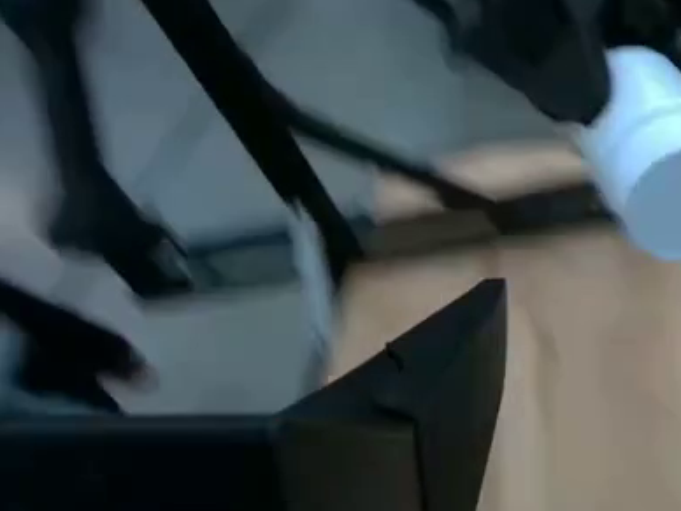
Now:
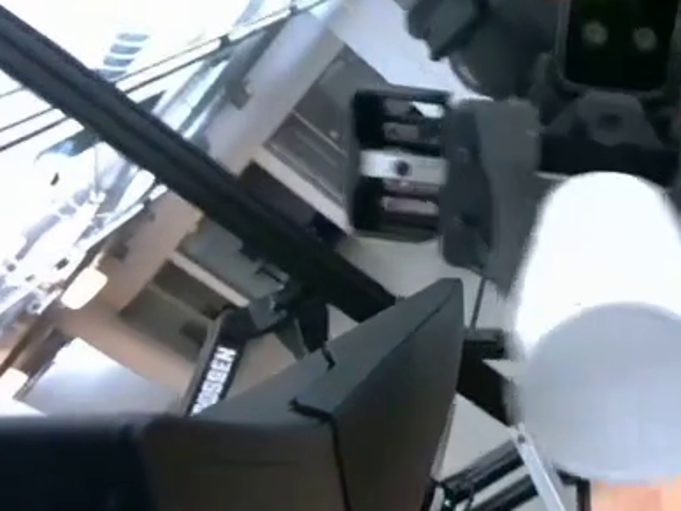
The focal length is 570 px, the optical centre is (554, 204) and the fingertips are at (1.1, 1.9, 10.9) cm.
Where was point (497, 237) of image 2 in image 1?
[550, 59]
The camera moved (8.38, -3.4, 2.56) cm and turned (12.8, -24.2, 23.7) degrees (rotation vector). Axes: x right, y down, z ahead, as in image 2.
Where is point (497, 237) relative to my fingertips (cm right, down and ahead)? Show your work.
Same point in image 1: (550, 59)
Lens distortion: small
With the camera's turn undone = (550, 59) rotated by (-12.8, 24.2, -23.7) degrees = (759, 145)
Shift in x = 759 - 497 = 262 px
Pixels from centre = 759 - 554 = 205 px
Depth = (focal length · move right - pixels from centre · move ahead) / shift = (570 · 8.38 - 205 · 2.56) / 262 = (4776.6 - 524.8) / 262 = 4251.8 / 262 = 16.2 cm
Right of the camera = (x - centre x) · depth / focal length = (497 - 554) · 16.2 / 570 = -1.6 cm
Down from the camera = (y - centre y) · depth / focal length = (237 - 204) · 16.2 / 570 = 0.9 cm
Offset = (right, down, depth) - fingertips = (-1.6, 0.9, 16.2) - (1.1, 1.9, 10.9) = (-2.7, -1.0, 5.3) cm
Between the fingers? no
